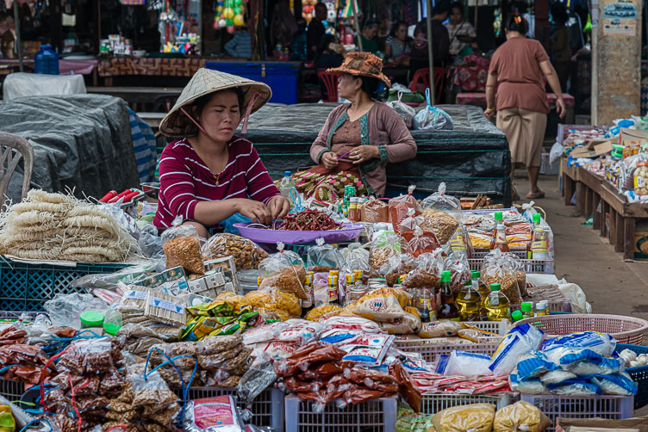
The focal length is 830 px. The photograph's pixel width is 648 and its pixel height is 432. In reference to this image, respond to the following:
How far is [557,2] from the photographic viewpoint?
1609 centimetres

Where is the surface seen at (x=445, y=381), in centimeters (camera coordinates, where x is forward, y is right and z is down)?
(274, 40, 55)

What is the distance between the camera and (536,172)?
31.3 ft

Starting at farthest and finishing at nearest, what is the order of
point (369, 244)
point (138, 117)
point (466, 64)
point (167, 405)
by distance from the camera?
1. point (466, 64)
2. point (138, 117)
3. point (369, 244)
4. point (167, 405)

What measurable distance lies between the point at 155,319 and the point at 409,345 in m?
0.93

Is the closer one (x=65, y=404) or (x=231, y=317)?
(x=65, y=404)

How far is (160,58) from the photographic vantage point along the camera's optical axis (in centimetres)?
1459

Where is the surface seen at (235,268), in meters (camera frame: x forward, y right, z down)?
(3.67, -0.39, 0.23)

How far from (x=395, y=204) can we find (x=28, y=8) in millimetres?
13368

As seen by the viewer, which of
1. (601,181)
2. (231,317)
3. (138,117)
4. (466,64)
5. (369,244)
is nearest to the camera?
(231,317)

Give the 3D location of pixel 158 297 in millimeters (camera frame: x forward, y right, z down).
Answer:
(3020, -600, 295)

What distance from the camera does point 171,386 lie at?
2506 mm

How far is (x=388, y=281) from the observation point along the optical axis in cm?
356

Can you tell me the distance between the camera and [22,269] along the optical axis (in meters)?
3.38

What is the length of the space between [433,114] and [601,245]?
6.82 feet

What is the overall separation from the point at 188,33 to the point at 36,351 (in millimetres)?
13136

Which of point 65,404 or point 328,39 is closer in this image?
point 65,404

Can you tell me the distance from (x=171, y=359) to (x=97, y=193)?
5709 mm

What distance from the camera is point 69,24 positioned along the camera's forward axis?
15.9 metres

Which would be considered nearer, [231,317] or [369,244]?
[231,317]

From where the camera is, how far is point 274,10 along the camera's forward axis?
625 inches

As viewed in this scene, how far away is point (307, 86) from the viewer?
1514 centimetres

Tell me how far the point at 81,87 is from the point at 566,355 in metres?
9.58
